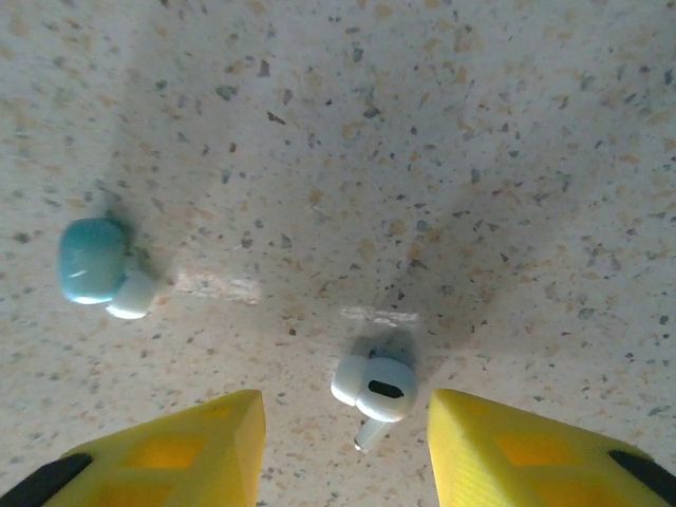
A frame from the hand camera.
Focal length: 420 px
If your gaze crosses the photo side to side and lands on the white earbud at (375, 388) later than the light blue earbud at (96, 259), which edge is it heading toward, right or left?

Right

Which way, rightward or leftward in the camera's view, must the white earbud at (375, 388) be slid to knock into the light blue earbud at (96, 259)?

Leftward

